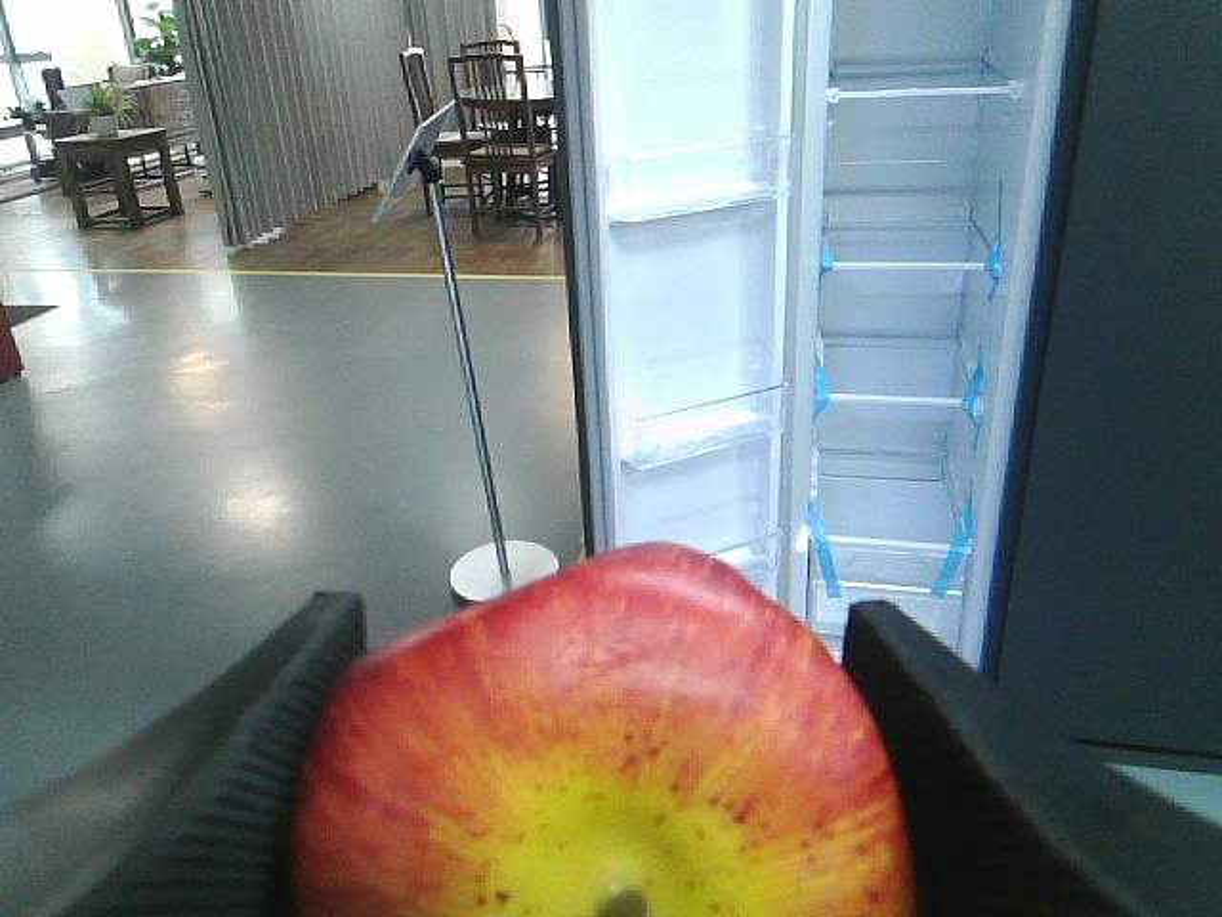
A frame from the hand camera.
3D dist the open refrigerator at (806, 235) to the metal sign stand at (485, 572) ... 49.7 inches
